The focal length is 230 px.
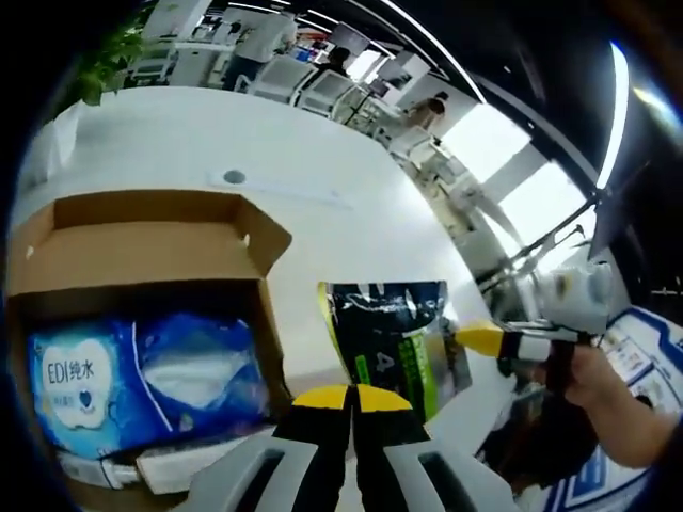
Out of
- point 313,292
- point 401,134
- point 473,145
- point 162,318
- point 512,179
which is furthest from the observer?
point 473,145

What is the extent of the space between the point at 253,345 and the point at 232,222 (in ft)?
0.57

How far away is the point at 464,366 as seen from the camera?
194 mm

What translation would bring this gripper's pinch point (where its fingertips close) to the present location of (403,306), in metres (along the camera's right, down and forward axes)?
(0.042, -0.027, 0.046)

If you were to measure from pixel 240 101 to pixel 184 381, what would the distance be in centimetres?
78.7

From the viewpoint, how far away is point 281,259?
29.6cm

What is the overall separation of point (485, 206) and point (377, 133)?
2423mm

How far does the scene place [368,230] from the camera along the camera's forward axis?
1.496ft

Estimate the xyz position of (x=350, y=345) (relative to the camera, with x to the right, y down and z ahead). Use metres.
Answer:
(-0.001, 0.039, 0.125)

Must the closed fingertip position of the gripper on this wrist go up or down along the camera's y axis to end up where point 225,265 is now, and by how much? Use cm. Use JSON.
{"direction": "up", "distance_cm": 6.0}

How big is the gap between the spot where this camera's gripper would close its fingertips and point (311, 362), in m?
0.14

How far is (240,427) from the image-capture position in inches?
4.86

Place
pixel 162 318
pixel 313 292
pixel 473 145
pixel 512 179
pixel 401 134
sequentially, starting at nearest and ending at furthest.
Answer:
pixel 162 318, pixel 313 292, pixel 401 134, pixel 512 179, pixel 473 145

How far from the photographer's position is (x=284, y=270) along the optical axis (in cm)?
29.0

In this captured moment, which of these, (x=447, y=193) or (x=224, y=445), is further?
(x=447, y=193)

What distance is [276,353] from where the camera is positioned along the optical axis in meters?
0.14

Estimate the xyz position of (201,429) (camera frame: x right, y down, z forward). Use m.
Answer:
(-0.105, 0.105, 0.102)

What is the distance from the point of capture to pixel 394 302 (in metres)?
0.16

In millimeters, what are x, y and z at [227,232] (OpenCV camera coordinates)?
(-148, -53, 233)

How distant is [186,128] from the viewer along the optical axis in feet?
1.02

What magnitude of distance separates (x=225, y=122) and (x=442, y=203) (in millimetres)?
4034

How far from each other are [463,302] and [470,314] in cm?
3.7

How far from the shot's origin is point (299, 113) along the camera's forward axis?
2.176 feet

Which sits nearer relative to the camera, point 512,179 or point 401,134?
point 401,134

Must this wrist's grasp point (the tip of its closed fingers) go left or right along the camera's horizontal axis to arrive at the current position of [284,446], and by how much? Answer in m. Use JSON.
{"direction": "left", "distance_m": 0.018}

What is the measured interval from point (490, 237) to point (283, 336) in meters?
2.24
